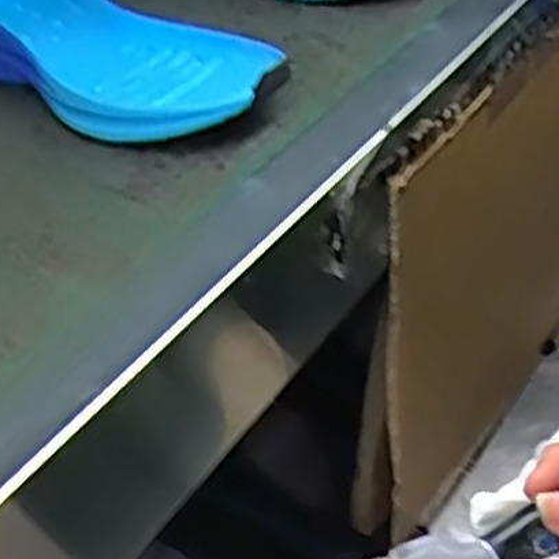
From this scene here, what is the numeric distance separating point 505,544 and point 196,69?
0.32 meters

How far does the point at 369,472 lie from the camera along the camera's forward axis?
2.328ft

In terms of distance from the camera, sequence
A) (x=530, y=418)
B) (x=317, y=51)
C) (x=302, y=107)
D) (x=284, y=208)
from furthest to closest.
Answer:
1. (x=530, y=418)
2. (x=317, y=51)
3. (x=302, y=107)
4. (x=284, y=208)

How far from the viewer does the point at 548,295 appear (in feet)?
3.23

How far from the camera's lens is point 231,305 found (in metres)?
0.90

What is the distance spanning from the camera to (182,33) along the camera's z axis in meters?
0.55

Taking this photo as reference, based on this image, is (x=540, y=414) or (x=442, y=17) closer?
(x=442, y=17)

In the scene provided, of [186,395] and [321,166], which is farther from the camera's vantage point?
[186,395]

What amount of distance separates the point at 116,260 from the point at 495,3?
13.41 inches

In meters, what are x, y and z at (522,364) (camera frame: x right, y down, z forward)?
(0.270, 0.094, 0.996)

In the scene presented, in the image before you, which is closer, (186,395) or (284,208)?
(284,208)

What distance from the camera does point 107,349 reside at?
358mm

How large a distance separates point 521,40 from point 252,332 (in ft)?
1.34

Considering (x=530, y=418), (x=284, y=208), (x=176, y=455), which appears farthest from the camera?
(x=530, y=418)

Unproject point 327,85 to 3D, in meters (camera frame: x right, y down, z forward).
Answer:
(0.027, -0.109, 0.524)

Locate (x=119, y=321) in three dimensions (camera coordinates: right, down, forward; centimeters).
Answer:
(-6.6, 1.8, 37.1)

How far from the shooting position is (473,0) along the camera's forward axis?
2.017 feet

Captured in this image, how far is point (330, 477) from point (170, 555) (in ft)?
0.59

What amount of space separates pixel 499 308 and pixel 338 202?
21.61 inches

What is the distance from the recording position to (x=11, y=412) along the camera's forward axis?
339 mm

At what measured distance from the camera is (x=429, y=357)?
94.6cm

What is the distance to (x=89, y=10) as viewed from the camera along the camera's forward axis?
1.876 ft

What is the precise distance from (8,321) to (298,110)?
207 mm
